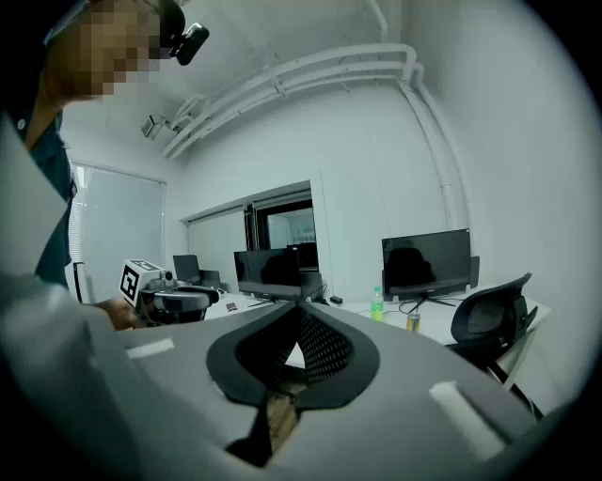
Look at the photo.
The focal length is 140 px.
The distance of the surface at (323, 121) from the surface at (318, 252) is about 125.6 centimeters.
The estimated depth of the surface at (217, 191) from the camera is 155.6 centimeters.
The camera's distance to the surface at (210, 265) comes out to 173.9 centimeters.
